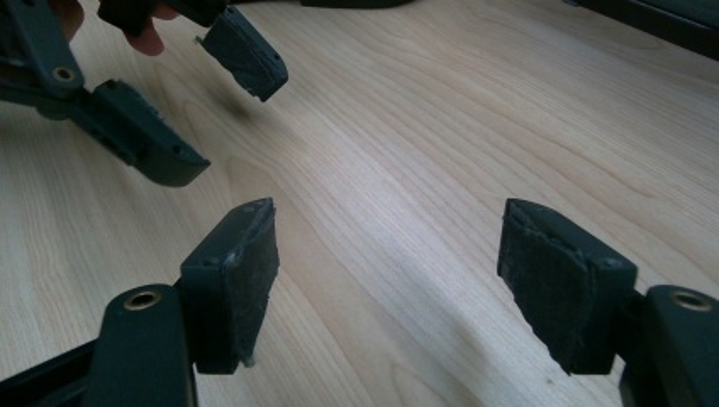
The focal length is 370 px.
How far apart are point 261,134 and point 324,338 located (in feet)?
0.37

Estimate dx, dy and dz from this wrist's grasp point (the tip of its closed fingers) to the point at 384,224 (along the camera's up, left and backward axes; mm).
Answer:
(-1, -3, -50)

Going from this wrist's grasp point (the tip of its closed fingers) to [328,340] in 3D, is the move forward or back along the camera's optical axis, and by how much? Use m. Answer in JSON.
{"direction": "forward", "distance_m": 0.027}

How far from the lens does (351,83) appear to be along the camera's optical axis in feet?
0.70

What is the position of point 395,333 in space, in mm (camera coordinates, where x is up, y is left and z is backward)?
(-48, -14, -138)

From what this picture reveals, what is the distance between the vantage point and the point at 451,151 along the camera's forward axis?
0.18 meters

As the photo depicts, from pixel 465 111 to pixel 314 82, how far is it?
0.09 meters

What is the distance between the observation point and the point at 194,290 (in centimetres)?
6.1

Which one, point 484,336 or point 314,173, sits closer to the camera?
point 484,336

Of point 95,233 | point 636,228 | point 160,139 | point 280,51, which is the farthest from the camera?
point 280,51

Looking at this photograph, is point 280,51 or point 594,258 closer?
point 594,258

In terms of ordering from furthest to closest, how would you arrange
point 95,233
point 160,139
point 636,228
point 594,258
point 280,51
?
1. point 280,51
2. point 95,233
3. point 636,228
4. point 160,139
5. point 594,258

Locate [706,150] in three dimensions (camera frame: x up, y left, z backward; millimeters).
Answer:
(24, -157, -165)

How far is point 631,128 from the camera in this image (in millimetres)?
176

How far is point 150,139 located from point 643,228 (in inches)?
7.52

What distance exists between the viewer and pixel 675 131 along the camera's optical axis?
172 millimetres

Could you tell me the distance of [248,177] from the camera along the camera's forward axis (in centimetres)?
18.4

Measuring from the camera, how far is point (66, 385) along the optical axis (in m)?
0.05

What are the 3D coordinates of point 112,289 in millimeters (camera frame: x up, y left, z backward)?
(-37, 107, -159)

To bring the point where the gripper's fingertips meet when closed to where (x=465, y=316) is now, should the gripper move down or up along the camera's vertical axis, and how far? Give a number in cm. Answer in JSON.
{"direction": "down", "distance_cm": 3.4}

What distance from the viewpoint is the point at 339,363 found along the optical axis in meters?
0.13

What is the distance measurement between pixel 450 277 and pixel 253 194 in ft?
0.32

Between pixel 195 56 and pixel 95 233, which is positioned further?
pixel 195 56

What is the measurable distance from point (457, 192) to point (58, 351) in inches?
7.05

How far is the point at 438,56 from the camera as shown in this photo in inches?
8.55

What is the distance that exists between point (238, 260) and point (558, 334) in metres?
0.07

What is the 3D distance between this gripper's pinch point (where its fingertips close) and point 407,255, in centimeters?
4.5
